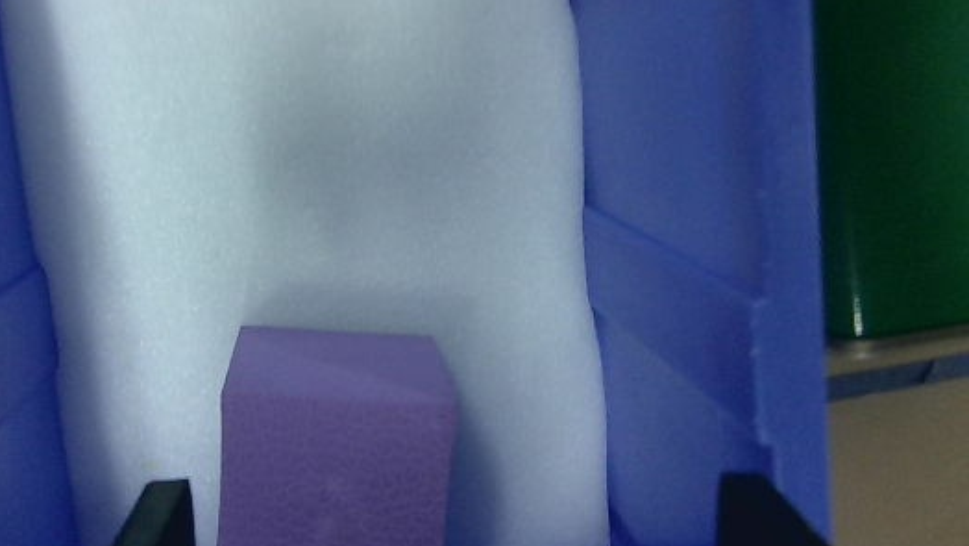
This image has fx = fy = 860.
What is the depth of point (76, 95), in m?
0.256
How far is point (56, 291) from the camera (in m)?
0.262
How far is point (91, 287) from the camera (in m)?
0.262
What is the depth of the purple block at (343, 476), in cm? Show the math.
Physical size ≈ 5.7 cm
Opposite edges: (222, 469), (447, 482)
Size in the image = √((447 - 222)² + (482 - 469)²) = 225 px
Distance from the camera = focal length · physical size / size in the image = 860 · 5.7 / 225 = 21.8 cm
